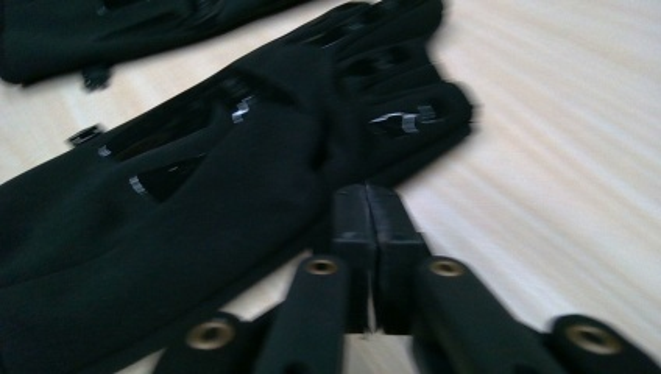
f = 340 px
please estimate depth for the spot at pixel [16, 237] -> 0.116m
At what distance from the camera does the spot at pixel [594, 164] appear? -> 0.135m
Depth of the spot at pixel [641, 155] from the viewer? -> 0.135m
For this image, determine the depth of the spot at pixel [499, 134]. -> 0.144m
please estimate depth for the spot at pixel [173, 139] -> 0.136m
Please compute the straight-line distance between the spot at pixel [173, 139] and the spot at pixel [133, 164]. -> 0.018m
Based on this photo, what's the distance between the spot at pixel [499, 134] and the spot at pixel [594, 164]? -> 0.037m
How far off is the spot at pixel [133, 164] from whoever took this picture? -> 0.127m
